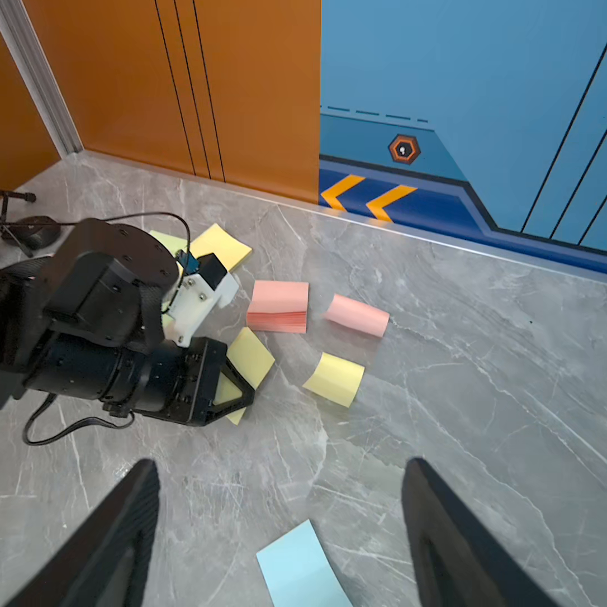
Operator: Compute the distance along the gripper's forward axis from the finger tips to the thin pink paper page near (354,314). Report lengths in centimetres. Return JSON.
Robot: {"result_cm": 34}
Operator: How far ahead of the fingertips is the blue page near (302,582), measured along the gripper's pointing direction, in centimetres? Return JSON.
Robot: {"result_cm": 10}
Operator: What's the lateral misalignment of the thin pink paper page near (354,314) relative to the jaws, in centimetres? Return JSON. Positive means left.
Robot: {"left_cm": -9}
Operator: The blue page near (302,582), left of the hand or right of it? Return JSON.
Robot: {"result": "right"}
